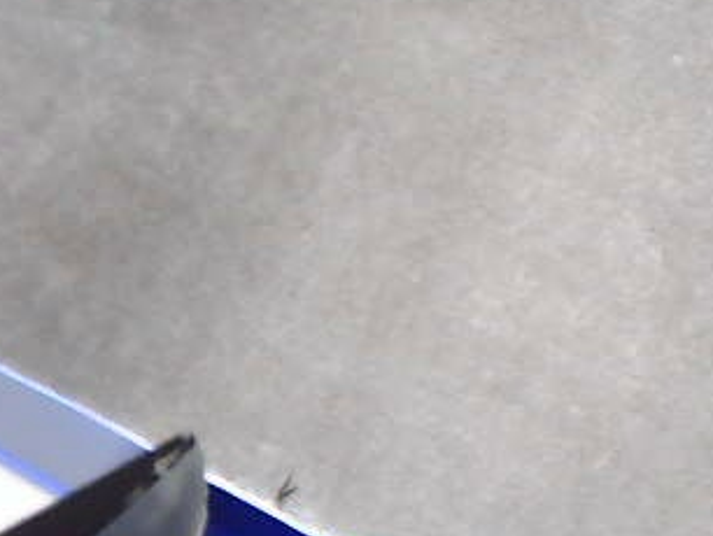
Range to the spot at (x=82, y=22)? 41.5 cm
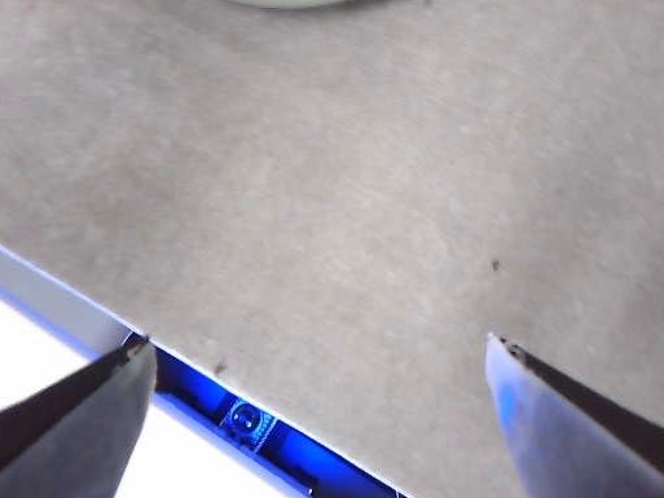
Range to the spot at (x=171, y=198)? 35.2 cm
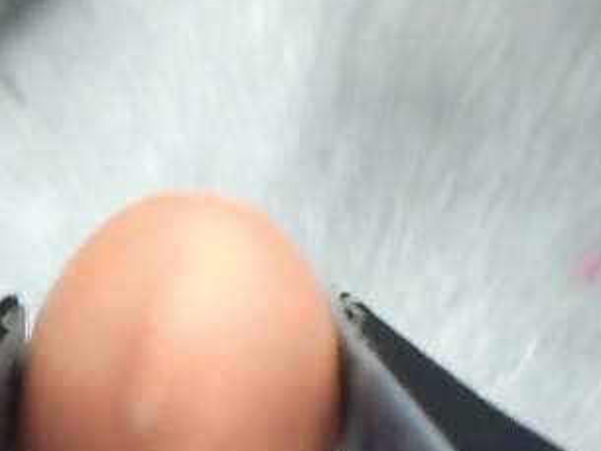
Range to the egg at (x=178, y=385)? 10.2 cm
